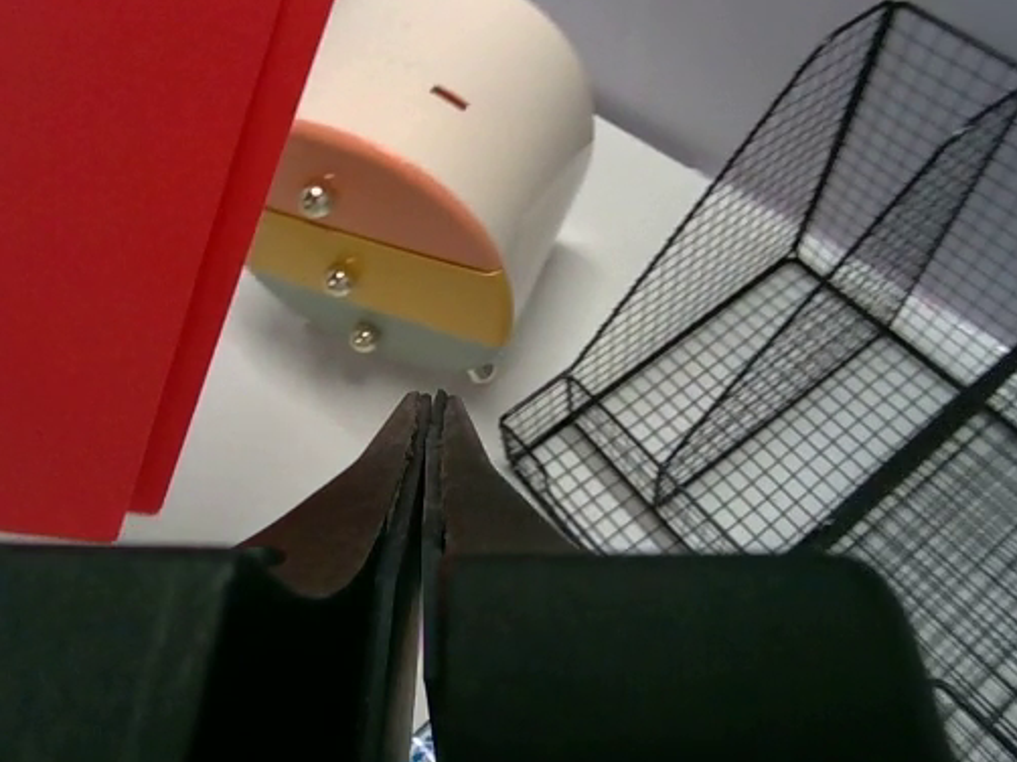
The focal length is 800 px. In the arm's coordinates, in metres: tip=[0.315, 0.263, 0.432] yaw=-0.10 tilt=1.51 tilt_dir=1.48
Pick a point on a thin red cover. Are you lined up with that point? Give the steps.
Thin red cover: pixel (71, 19)
Spot straight below the gripper: (525, 750)
Offset right in the picture ~ -0.103 m
Offset up in the picture ~ 0.121 m
Picture right, in the arm's axes = (cos(yaw), sin(yaw)) = (cos(-0.10), sin(-0.10)) = (0.995, -0.100)
Picture up, in the arm's axes = (-sin(yaw), cos(yaw)) = (0.100, 0.995)
Move = offset right * picture right + offset up * picture up = -0.103 * (0.995, -0.100) + 0.121 * (0.100, 0.995) = (-0.090, 0.131) m
New position = tip + move = (0.315, 0.263) + (-0.090, 0.131) = (0.225, 0.394) m
Distance to move = sqrt((-0.090)**2 + 0.131**2) = 0.159 m
Lined up (within 0.02 m)? 0.159 >= 0.02, so no
